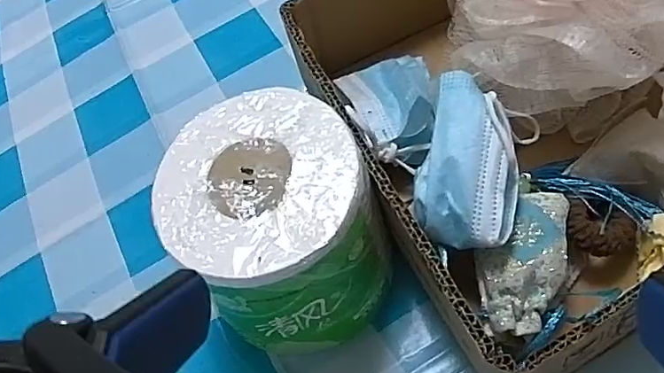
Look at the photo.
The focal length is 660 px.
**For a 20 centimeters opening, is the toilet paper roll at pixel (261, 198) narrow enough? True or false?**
true

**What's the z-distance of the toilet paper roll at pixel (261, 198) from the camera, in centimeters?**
about 27.7 centimeters

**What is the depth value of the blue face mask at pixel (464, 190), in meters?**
about 0.301 meters

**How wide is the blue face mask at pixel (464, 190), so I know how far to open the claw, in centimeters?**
about 4.2 centimeters

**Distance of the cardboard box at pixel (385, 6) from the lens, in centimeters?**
about 42.6 centimeters

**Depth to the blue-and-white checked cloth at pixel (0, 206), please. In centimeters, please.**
about 41.6 centimeters

